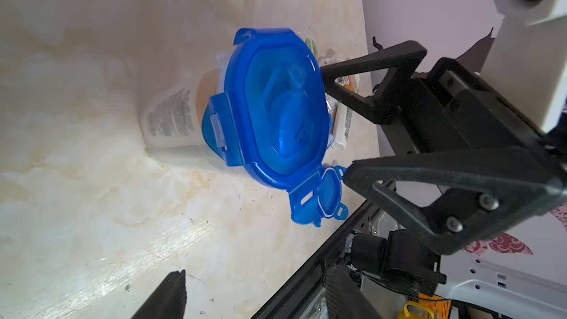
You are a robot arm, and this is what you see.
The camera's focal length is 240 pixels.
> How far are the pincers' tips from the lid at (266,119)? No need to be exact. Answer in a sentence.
The gap between the jaw tips and the lid at (266,119) is about 3in.
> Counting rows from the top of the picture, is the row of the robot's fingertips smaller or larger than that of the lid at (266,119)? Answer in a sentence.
The row number is larger for the robot's fingertips.
